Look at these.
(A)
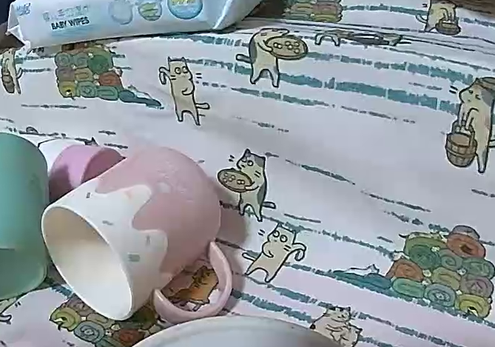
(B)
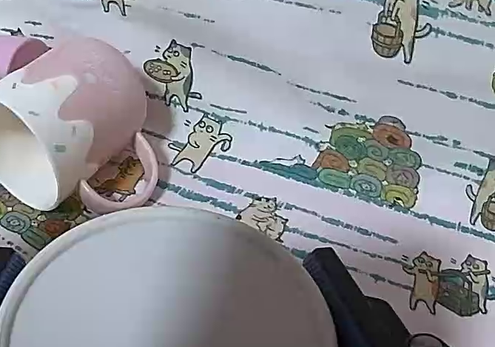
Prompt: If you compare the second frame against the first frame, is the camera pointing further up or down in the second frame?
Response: Down

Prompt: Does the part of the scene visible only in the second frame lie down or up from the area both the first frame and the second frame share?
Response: Down

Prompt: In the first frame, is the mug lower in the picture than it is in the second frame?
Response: Yes

